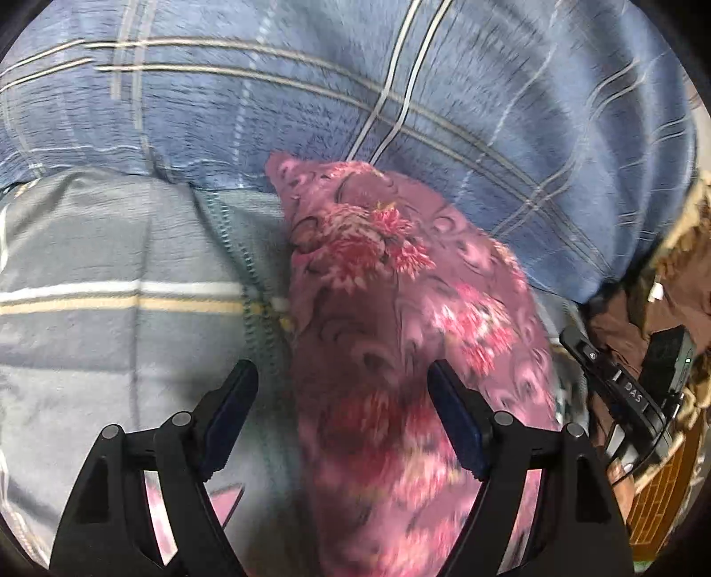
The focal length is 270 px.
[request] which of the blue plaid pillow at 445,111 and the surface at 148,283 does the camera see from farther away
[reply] the blue plaid pillow at 445,111
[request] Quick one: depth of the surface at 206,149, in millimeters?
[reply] 152 mm
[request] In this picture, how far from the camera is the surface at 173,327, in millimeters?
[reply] 118 mm
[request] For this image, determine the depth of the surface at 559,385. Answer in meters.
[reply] 0.241 m
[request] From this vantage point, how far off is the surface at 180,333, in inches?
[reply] 4.7 in
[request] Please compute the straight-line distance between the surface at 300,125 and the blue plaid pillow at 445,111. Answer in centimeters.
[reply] 9.5 cm
